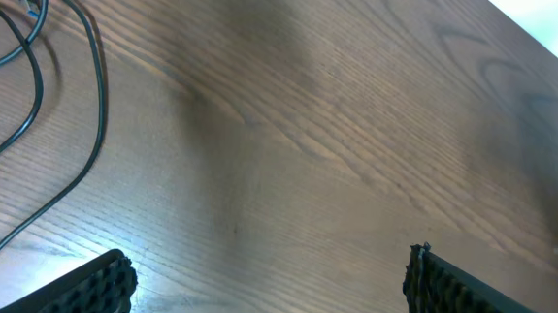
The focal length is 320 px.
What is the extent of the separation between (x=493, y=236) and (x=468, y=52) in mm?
277

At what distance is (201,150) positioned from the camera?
1.069 feet

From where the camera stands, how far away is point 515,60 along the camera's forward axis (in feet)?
1.662

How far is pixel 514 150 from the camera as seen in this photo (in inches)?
19.53

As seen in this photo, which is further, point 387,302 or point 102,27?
point 387,302

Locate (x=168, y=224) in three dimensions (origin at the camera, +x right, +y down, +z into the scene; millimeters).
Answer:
(-110, 68, 311)

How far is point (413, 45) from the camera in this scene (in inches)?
17.04

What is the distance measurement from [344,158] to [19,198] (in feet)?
1.085

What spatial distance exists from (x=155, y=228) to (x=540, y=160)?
0.588 m

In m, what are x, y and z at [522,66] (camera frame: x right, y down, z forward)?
(0.392, -0.145, 0.511)

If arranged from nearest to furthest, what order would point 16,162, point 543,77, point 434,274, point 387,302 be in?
point 434,274 → point 16,162 → point 387,302 → point 543,77

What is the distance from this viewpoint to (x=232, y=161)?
13.26 inches

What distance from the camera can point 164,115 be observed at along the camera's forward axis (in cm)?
31.5

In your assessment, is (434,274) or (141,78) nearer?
(434,274)

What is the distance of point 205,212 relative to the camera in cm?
32.4

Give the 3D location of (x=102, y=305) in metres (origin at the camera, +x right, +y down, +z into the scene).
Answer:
(-0.045, 0.038, 0.079)

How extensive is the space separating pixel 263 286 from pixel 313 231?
0.274 feet

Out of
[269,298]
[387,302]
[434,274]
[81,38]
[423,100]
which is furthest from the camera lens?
[423,100]

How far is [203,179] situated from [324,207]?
0.145 m

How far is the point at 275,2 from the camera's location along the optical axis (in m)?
0.363

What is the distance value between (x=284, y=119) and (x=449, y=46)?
0.928 feet

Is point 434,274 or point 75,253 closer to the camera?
point 434,274

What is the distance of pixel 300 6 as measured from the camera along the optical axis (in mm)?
375
